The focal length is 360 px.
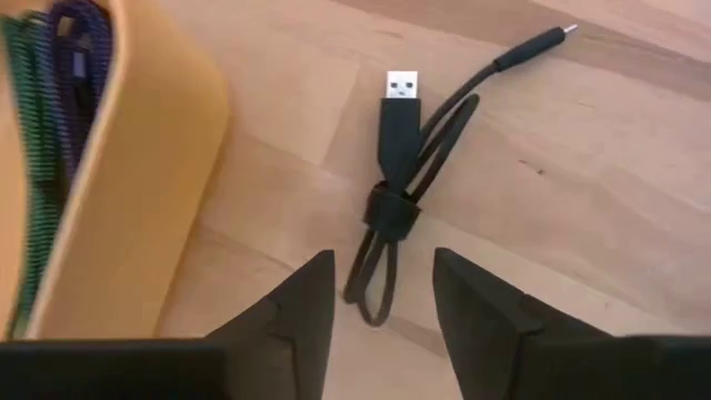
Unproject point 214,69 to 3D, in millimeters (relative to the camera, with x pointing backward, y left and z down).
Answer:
(-151, 58, -56)

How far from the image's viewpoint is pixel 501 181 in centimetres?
14.5

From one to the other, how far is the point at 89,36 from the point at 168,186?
0.09 meters

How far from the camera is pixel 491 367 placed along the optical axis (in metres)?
0.07

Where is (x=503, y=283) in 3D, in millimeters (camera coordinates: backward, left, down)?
(-81, -34, 18)

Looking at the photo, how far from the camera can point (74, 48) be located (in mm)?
154

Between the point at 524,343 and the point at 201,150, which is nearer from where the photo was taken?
the point at 524,343

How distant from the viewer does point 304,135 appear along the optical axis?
0.16 metres

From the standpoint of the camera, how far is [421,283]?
154 millimetres

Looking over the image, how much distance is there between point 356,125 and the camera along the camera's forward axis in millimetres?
153

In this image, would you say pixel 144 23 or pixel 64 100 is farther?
pixel 64 100

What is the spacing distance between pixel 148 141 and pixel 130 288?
0.185 ft

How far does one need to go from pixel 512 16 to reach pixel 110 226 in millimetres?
159

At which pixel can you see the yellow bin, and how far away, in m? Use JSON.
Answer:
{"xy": [132, 167], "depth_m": 0.102}

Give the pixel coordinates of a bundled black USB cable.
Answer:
(402, 167)

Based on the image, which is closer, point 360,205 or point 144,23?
point 144,23

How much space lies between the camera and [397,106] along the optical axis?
145 mm

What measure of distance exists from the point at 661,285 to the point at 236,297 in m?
0.18

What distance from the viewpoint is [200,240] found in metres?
0.17
